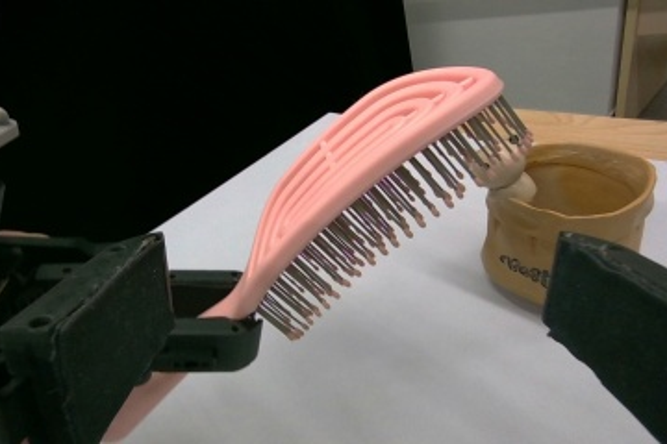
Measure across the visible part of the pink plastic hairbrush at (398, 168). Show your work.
Physical span ≈ 11.3 cm
Opposite edges: (238, 285), (501, 93)
Span in the image = √((501 − 238)² + (285 − 93)²) = 326 px
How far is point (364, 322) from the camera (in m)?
0.278
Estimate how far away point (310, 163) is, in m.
0.166
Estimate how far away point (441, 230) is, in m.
0.325
